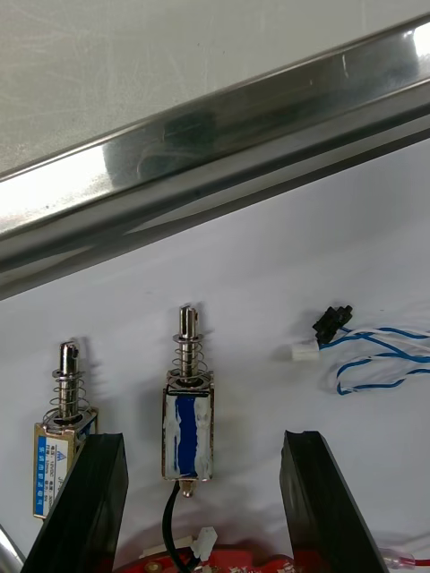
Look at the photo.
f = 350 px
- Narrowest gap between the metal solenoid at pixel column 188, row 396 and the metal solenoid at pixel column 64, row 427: 2.2 centimetres
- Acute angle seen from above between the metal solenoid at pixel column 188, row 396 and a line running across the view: 88 degrees
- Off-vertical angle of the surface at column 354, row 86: 88 degrees
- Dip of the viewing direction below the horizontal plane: 74 degrees
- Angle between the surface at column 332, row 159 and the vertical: 20 degrees
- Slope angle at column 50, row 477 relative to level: 13 degrees
